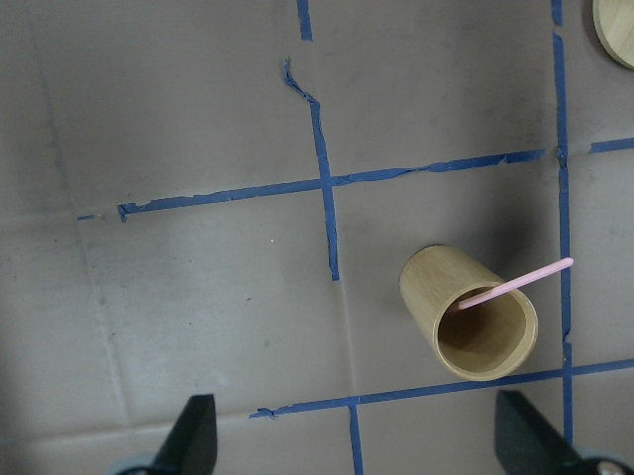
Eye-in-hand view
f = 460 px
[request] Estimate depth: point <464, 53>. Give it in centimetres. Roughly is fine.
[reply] 43 cm
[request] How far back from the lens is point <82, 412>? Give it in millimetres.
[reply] 494 mm
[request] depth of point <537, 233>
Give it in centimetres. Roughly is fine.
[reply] 47 cm
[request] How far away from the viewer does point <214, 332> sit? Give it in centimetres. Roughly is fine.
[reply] 48 cm
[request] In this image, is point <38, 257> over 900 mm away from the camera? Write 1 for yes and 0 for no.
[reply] 0
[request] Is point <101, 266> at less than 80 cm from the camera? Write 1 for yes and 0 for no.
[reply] 1
